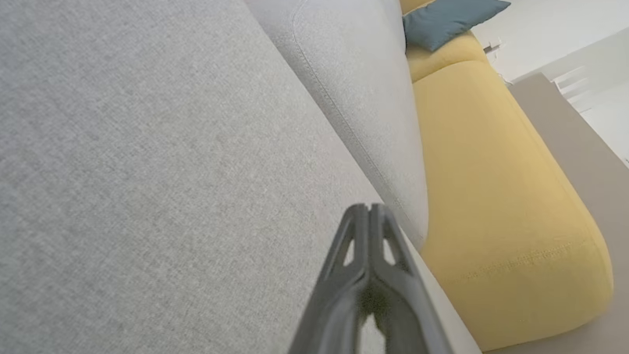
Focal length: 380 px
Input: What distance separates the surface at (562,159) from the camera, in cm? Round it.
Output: 126 centimeters
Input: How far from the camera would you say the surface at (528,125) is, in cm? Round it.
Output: 109 centimeters
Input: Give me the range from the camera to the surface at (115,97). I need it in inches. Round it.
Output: 8 inches
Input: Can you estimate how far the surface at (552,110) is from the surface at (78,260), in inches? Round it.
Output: 69 inches
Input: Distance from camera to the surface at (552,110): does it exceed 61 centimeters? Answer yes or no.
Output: yes
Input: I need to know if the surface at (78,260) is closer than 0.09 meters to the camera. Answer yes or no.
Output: no
